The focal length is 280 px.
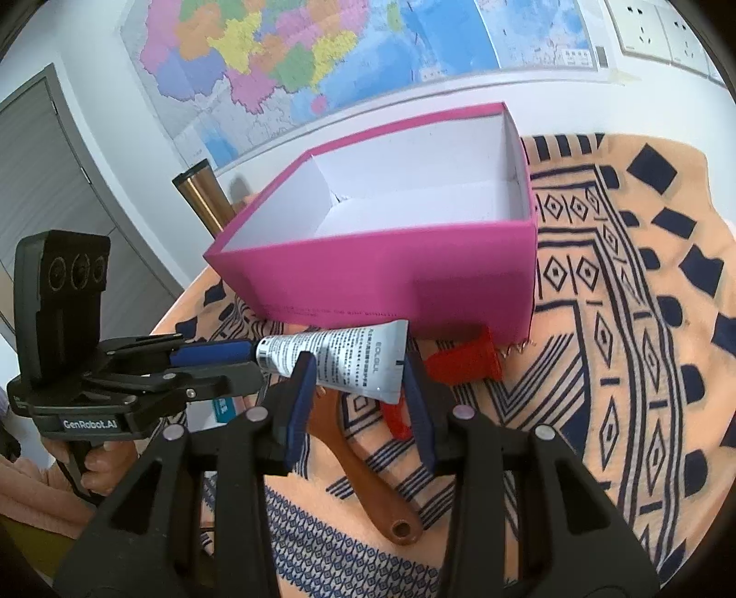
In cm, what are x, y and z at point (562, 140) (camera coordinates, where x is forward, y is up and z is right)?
(23.6, 17.8, 24.5)

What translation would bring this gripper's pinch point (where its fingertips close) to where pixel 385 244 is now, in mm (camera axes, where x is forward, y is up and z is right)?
(23, 61, 14)

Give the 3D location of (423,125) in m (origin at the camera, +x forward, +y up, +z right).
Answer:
(0.299, 0.200, 0.081)

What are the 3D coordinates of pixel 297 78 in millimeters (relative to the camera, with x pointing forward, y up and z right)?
(351, 332, -94)

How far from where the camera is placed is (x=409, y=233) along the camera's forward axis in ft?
0.461

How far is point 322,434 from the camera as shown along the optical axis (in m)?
0.176

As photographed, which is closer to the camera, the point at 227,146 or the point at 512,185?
the point at 512,185

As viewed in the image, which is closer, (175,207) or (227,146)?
(227,146)

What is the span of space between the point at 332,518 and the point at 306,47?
0.534 meters

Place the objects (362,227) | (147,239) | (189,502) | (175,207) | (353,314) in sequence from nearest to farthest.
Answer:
(189,502), (353,314), (362,227), (175,207), (147,239)

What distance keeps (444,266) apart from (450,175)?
247 mm

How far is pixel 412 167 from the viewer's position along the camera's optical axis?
0.352 m

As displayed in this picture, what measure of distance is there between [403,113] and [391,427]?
0.377m

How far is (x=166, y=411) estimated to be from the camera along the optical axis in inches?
3.90

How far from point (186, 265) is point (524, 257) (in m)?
1.439

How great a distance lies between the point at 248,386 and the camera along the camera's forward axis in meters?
0.133

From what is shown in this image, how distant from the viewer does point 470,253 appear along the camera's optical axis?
134 millimetres

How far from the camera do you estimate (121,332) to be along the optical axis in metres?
1.045

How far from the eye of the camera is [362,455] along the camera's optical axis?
0.544ft

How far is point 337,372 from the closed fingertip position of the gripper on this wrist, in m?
0.010

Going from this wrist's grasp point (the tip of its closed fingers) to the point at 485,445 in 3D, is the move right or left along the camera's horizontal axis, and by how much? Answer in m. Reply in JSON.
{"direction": "right", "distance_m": 0.032}

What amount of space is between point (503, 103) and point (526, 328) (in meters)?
0.242

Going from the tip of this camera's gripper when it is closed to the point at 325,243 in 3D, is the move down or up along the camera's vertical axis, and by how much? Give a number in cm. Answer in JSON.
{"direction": "up", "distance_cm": 6.4}

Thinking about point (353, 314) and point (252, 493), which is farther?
point (353, 314)

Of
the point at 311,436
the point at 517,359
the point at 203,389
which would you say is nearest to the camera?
the point at 203,389

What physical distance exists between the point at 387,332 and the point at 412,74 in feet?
1.131

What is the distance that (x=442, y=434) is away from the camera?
0.069 metres
